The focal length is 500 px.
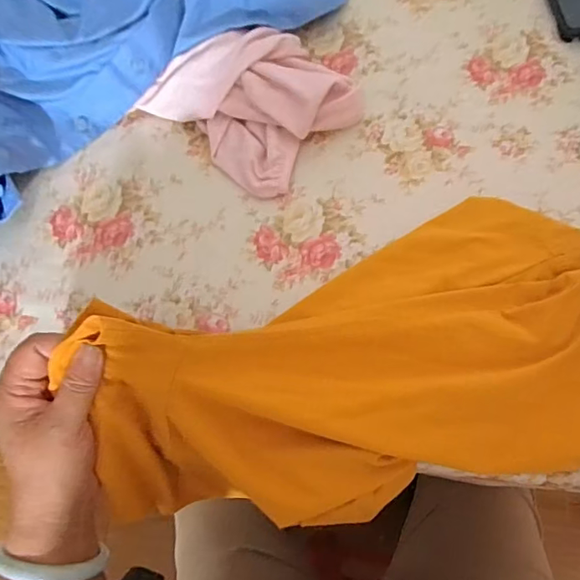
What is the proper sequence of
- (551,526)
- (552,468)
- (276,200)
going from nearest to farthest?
1. (552,468)
2. (276,200)
3. (551,526)

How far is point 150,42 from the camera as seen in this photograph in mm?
525

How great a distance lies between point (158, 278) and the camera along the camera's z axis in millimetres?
469

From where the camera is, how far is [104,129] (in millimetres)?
548

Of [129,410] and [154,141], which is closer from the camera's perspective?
[129,410]

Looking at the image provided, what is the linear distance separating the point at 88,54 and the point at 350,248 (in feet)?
0.99

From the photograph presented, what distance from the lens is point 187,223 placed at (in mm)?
486

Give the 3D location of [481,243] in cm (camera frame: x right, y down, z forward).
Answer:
(16.2, -3.6, 40.4)

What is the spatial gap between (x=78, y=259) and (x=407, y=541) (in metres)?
0.47

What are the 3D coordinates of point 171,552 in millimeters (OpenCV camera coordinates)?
(-151, 349, 635)

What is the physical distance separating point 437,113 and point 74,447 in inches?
16.67

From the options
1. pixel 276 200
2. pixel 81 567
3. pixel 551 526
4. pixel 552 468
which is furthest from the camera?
pixel 551 526

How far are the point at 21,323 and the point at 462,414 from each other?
1.253 ft

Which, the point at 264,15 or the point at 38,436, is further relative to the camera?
the point at 264,15

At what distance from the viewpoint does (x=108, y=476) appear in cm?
38.9

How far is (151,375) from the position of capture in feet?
1.22

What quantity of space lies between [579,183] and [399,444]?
0.30m

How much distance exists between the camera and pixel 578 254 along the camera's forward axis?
387mm

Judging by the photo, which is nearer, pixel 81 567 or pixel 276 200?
pixel 81 567

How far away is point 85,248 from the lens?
1.621 ft

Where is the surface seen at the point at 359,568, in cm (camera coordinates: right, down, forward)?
(12.2, 48.9, 78.9)

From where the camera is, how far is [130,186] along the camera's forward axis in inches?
20.28

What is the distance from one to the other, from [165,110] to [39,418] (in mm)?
317
